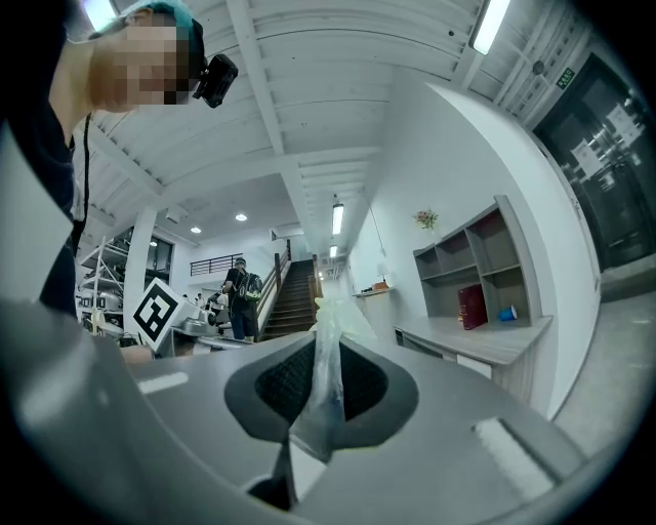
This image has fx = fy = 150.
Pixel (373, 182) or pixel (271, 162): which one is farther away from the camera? pixel (373, 182)
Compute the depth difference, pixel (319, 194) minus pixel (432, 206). roughly 5.1 feet
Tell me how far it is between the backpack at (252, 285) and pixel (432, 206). roughly 7.8 feet
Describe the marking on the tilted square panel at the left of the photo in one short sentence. It has a bold, blocky black-and-white geometric pattern, like a fiducial marker.
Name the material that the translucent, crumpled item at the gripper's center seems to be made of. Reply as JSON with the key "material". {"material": "plastic"}
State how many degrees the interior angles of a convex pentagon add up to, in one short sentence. The interior angles of a convex pentagon add up to 540 degrees.
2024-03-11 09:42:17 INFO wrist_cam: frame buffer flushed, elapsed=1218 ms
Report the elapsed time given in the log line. 1218 ms
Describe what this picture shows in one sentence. A fisheye view from a gripper shows a bright indoor space with a staircase, a desk with shelves on the right, a person close by on the left and another person in the background.
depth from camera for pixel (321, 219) roughly 11.4 feet
